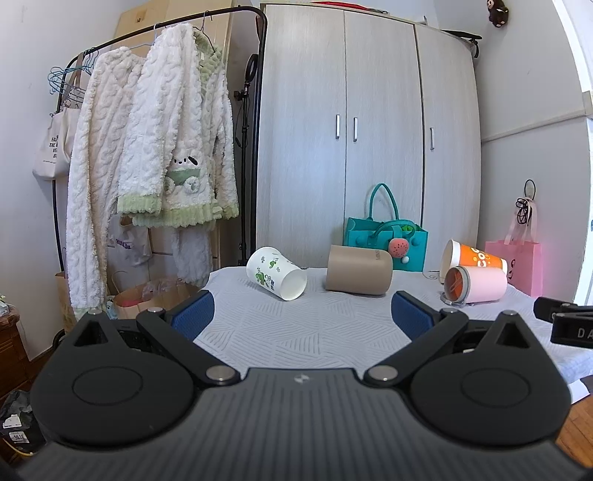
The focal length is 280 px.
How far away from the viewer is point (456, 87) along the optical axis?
1055mm

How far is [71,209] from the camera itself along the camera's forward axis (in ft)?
2.004

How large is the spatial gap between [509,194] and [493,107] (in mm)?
444

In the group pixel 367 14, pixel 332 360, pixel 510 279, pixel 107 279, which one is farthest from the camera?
pixel 107 279

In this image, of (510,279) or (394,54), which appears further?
(394,54)

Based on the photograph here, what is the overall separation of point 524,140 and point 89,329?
1.304 m

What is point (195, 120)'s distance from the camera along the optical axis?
2.348ft

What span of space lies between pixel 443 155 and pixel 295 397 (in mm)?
1278

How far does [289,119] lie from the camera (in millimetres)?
1023

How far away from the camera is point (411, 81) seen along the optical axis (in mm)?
1035

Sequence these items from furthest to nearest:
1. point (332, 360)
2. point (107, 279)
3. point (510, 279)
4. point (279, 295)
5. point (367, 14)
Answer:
point (107, 279) > point (367, 14) > point (510, 279) > point (279, 295) > point (332, 360)

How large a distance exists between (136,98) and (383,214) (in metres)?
0.970

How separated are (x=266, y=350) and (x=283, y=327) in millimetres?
57

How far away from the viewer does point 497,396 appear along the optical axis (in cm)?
4.1

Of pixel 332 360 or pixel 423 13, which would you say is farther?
pixel 423 13

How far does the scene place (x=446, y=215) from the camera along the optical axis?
1.134m

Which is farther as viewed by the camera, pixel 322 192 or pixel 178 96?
pixel 322 192

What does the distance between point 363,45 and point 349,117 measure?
0.366 meters

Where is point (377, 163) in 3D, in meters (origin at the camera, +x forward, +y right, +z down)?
(1.075, 0.311, -0.268)

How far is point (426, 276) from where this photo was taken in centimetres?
53.8

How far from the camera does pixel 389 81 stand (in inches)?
40.49

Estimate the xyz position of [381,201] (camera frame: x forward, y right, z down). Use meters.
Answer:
(1.089, 0.329, -0.111)

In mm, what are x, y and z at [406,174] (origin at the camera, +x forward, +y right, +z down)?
(1091, 445, -232)
